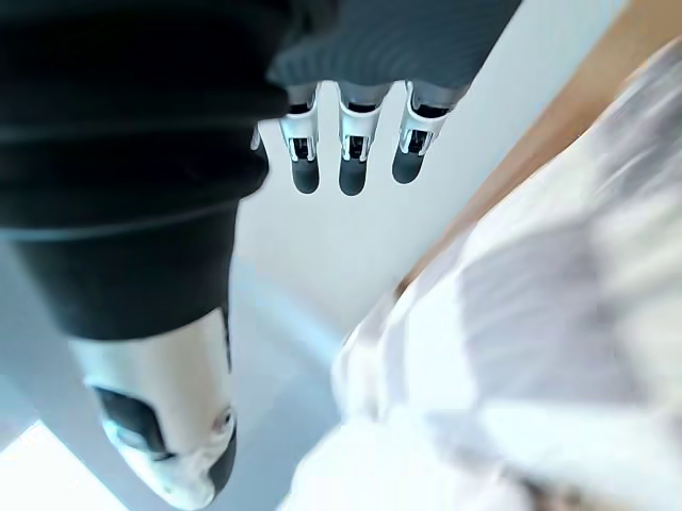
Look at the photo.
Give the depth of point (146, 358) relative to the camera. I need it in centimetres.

6.1 centimeters.

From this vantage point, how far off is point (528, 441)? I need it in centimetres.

13.3 centimeters.

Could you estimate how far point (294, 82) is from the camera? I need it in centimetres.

6.8 centimeters.

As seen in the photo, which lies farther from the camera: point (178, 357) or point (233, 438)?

Point (233, 438).

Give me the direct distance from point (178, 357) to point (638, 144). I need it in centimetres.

27.0 centimeters.

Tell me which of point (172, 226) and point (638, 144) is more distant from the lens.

Point (638, 144).

